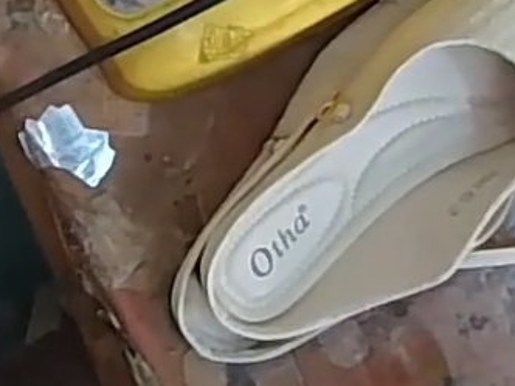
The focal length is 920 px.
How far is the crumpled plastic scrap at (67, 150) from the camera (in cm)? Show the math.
Endpoints: (25, 119), (105, 176)
True size ≈ 4.7 cm
Size in pixels = √((105 - 25)² + (176 - 119)²) = 98 px
Distance from the camera = focal length · true size / size in pixels = 920 · 4.7 / 98 = 44.1 cm
